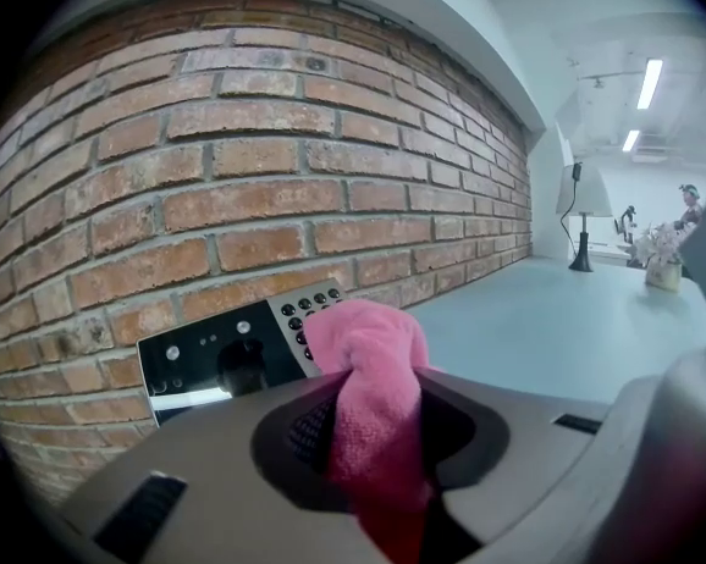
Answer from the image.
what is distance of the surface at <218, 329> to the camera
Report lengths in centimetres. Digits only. 10.1
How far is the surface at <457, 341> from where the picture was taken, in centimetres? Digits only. 22.4
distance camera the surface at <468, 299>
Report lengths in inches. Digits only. 13.3
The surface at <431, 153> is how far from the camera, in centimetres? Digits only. 30.6
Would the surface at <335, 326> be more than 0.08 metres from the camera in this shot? Yes
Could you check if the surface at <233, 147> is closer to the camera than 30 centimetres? Yes
